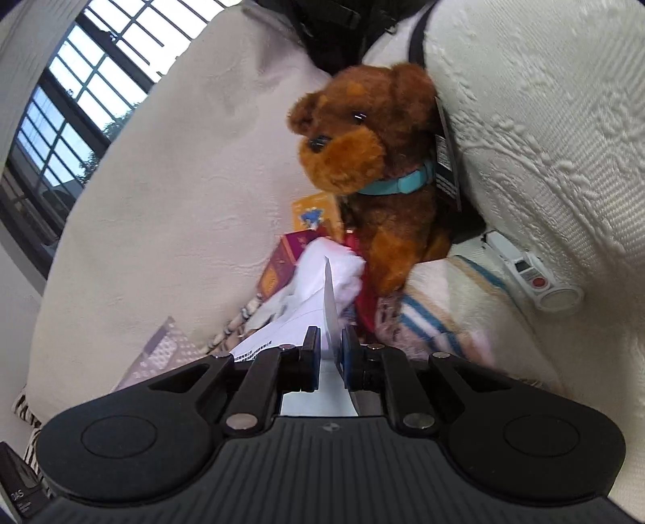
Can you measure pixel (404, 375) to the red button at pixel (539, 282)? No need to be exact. 17 cm.
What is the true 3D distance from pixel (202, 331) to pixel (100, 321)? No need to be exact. 29 cm.
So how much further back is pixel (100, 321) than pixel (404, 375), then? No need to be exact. 48 cm.
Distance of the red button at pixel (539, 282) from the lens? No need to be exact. 19 cm.
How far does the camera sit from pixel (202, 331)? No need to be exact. 56 cm.
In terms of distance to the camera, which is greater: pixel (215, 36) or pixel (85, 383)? Pixel (85, 383).
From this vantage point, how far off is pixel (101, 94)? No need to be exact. 155 cm.
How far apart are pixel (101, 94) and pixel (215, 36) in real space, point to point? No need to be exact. 230 cm.
